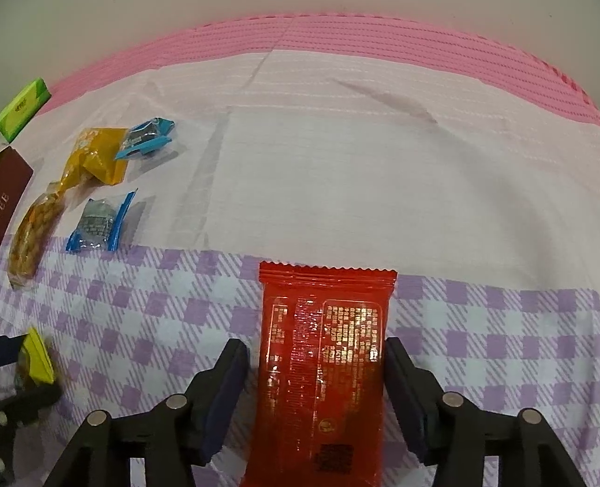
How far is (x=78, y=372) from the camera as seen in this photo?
119 millimetres

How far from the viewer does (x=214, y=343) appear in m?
0.12

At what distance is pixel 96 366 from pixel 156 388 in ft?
0.15

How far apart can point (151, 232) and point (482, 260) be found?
0.19 meters

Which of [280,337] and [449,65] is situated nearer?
[280,337]

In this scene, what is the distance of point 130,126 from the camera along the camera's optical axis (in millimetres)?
222

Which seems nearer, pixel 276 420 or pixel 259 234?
pixel 276 420

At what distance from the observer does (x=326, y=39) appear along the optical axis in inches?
10.68

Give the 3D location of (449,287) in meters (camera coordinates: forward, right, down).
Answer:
(0.129, 0.075, 0.021)

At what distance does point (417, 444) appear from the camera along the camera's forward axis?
61 millimetres

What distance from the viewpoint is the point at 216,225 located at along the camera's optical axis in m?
0.15

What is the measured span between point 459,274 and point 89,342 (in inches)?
8.27

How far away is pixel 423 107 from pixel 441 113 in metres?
0.02

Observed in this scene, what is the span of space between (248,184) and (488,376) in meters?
0.17

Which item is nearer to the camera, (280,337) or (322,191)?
(280,337)

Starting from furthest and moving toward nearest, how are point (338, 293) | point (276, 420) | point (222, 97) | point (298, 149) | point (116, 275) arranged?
point (222, 97)
point (298, 149)
point (116, 275)
point (338, 293)
point (276, 420)

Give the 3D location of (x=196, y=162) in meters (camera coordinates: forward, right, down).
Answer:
(0.182, -0.070, -0.056)

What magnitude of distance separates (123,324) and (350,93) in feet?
0.75

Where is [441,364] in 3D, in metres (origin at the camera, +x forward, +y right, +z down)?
(0.112, 0.065, 0.054)

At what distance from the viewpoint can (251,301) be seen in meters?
0.13

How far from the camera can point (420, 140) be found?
0.586ft

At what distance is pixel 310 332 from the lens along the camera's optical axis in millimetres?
112

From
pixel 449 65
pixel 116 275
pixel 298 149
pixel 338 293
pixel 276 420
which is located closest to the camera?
pixel 276 420
